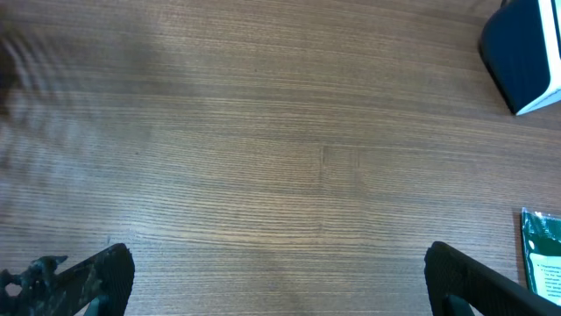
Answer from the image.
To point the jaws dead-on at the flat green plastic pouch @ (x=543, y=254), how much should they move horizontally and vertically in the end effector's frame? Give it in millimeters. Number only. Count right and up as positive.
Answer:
+264, -139
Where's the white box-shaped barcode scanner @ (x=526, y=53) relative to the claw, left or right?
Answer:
right
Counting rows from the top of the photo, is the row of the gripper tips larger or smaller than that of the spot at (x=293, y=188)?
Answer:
larger
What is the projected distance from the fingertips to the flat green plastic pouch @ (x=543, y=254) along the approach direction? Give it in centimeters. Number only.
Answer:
14.2
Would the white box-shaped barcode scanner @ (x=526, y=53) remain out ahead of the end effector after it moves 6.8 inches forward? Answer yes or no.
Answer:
yes
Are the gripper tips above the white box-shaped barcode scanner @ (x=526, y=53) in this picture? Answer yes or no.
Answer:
no
